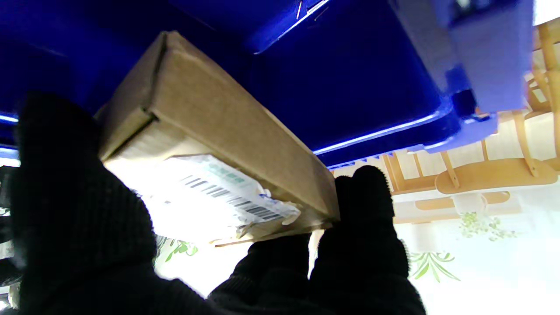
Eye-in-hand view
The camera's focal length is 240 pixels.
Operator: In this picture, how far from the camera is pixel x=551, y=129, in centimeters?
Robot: 40.8cm
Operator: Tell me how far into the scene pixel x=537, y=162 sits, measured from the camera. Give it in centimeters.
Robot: 41.2cm
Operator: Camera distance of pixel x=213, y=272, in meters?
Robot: 0.632m
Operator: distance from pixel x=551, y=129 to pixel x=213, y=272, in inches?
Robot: 30.2in
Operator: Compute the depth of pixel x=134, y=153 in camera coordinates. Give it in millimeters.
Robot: 71mm
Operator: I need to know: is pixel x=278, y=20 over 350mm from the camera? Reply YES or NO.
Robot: NO
